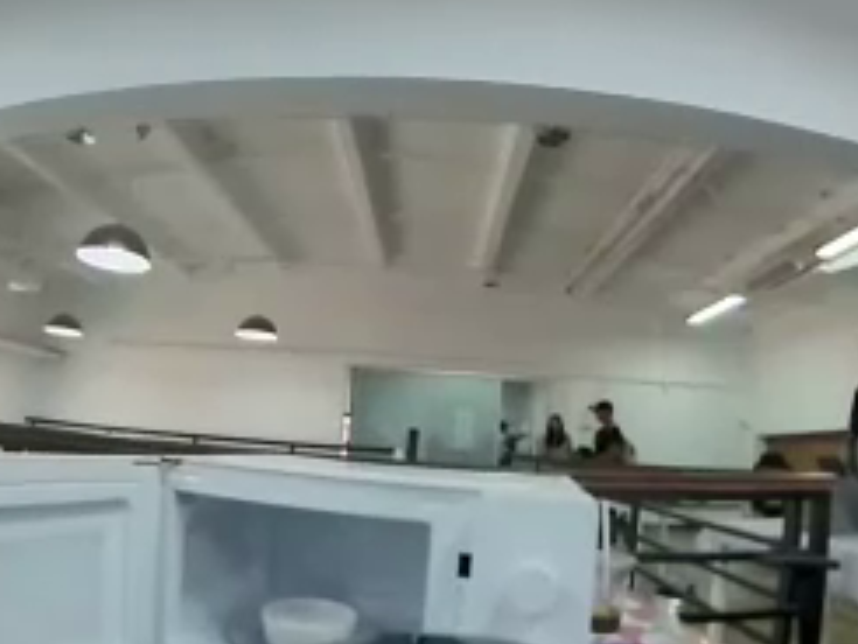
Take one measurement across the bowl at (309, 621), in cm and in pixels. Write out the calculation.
Physical size ≈ 9.4 cm
Opposite edges: (264, 628), (355, 618)
Apparent size = √((355 − 264)² + (628 − 618)²) = 92 px
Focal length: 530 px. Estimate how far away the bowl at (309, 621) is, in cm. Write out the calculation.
Distance from the camera = focal length × physical size ÷ apparent size = 530 × 9.4 ÷ 92 = 54.2 cm
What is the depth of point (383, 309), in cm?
580.9
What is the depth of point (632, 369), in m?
5.570
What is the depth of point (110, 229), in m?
3.216
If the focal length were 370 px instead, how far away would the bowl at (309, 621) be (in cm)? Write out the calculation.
Distance from the camera = focal length × physical size ÷ apparent size = 370 × 9.4 ÷ 92 = 37.8 cm
